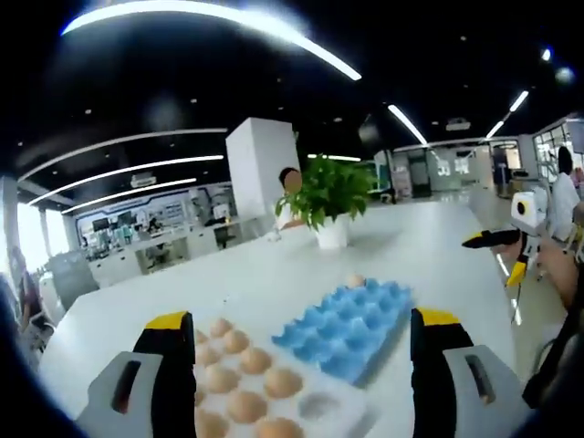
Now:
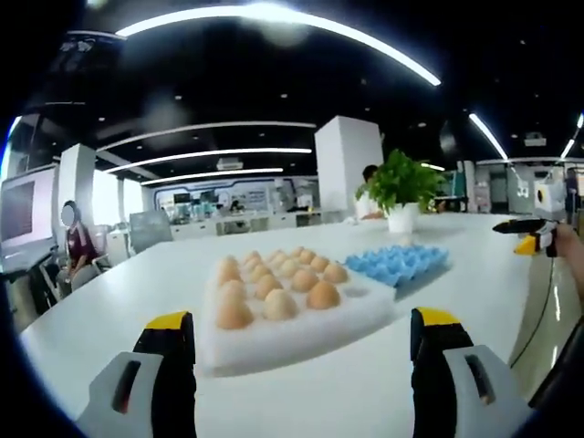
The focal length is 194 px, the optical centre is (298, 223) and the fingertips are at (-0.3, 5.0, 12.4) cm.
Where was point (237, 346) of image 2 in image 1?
out of view
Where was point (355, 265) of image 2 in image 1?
[299, 338]
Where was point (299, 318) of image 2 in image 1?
out of view
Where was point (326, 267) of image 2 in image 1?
[265, 372]
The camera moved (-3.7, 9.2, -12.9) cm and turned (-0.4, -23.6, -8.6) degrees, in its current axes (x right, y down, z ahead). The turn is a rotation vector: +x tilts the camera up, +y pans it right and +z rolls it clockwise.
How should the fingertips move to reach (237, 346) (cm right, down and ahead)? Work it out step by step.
Match in image 1: out of view, so can't triangulate
Estimated depth ≈ 15.5 cm
Right of the camera ≈ -6.0 cm
Down from the camera ≈ 12.0 cm
Offset = (right, down, depth) − fingertips = (-6.0, 12.0, 15.5) − (-0.3, 5.0, 12.4) = (-5.7, 7.0, 3.1) cm
Would closing now pinch that exact spot? no
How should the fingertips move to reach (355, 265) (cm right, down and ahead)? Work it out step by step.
Match in image 1: (299, 338)
Lens distortion: too large to triangulate
Estimated depth ≈ 36.2 cm
Right of the camera ≈ 11.1 cm
Down from the camera ≈ 8.2 cm
Offset = (right, down, depth) − fingertips = (11.1, 8.2, 36.2) − (-0.3, 5.0, 12.4) = (11.4, 3.2, 23.8) cm
Would closing now pinch that exact spot? no
